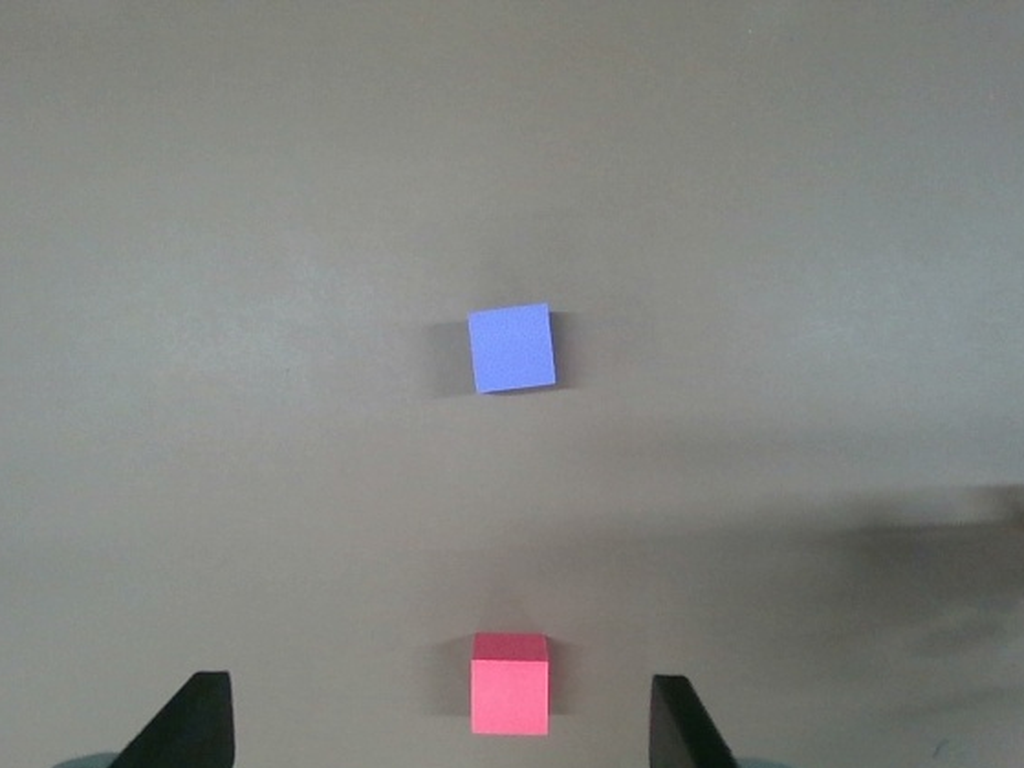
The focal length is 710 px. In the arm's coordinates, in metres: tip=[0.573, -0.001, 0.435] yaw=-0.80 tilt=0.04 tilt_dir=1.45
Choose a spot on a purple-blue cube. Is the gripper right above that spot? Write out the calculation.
Purple-blue cube: pixel (510, 338)
Where the gripper would land: (486, 490)
Gap right in the picture ≈ 0.021 m
Gap up in the picture ≈ 0.122 m
Picture right, in the arm's axes = (cos(yaw), sin(yaw)) = (cos(-0.80), sin(-0.80)) = (0.697, -0.717)
Picture up, in the arm's axes = (-sin(yaw), cos(yaw)) = (0.717, 0.697)
Move = gap right × picture right + gap up × picture up = 0.021 × (0.697, -0.717) + 0.122 × (0.717, 0.697) = (0.102, 0.070) m
Target = tip + move = (0.573, -0.001) + (0.102, 0.070) = (0.675, 0.069) m
Distance to move = √(0.102² + 0.070²) = 0.124 m
Lined up (within 0.02 m)? 0.124 ≥ 0.02, so no
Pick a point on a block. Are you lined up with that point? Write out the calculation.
Block: pixel (510, 660)
Where the gripper would land: (486, 490)
Gap right in the picture ≈ 0.017 m
Gap up in the picture ≈ -0.129 m
Picture right, in the arm's axes = (cos(yaw), sin(yaw)) = (cos(-0.80), sin(-0.80)) = (0.697, -0.717)
Picture up, in the arm's axes = (-sin(yaw), cos(yaw)) = (0.717, 0.697)
Move = gap right × picture right + gap up × picture up = 0.017 × (0.697, -0.717) + (-0.129) × (0.717, 0.697) = (-0.081, -0.102) m
Target = tip + move = (0.573, -0.001) + (-0.081, -0.102) = (0.492, -0.103) m
Distance to move = √((-0.081)² + (-0.102)²) = 0.130 m
Lined up (within 0.02 m)? 0.130 ≥ 0.02, so no
